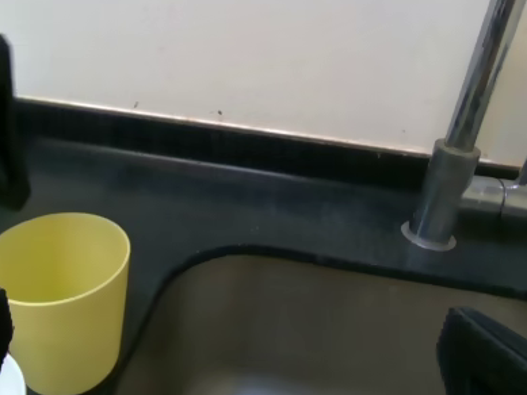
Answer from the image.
1. Would a small rightward shift of the gripper, as seen by the wrist camera, take it toward or away from the yellow cup?
Away from
2. From the wrist camera's view, on which side of the gripper, left or right, could another object sit without sharing the yellow cup's side?
Right
3. If the photo were flipped horizontally, which side would the faucet be on, right or left?
Left
